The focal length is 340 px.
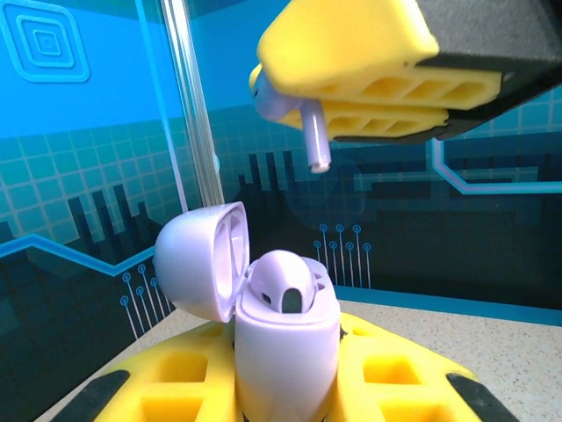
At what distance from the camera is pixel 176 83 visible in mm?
752

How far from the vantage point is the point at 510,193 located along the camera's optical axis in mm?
557

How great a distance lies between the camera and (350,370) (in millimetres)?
66

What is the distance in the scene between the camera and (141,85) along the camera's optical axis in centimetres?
67.5

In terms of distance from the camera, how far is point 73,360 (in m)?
0.553

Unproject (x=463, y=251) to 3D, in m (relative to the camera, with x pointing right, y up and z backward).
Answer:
(0.332, -0.074, -0.618)

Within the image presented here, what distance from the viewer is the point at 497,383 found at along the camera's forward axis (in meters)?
0.442

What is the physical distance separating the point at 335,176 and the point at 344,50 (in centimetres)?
62.0

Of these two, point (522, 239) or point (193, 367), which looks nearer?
point (193, 367)

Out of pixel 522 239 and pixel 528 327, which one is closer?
pixel 528 327

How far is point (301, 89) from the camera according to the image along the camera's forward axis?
83mm

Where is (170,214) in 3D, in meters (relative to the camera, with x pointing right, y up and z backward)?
(-0.239, -0.008, -0.741)

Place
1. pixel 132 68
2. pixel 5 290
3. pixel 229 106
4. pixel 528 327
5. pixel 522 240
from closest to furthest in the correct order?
1. pixel 5 290
2. pixel 528 327
3. pixel 522 240
4. pixel 132 68
5. pixel 229 106

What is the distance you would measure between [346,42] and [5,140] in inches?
22.52

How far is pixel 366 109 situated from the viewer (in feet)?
0.326

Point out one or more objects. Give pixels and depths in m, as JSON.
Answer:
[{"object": "charging case", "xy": [285, 326], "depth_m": 0.057}]

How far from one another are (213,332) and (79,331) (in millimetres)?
608

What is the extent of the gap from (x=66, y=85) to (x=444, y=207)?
0.674 m
